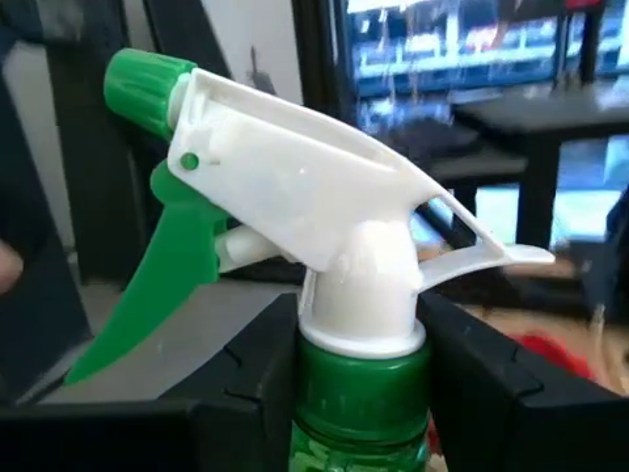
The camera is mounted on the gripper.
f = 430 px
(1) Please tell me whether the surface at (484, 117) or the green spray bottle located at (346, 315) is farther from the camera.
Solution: The surface at (484, 117).
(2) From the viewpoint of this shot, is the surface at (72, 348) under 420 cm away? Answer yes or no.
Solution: Yes.
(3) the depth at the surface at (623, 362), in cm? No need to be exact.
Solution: 41 cm.
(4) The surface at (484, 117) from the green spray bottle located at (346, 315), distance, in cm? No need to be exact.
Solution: 108 cm.
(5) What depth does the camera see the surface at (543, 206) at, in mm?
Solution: 923 mm.
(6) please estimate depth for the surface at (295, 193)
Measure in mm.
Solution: 85 mm.
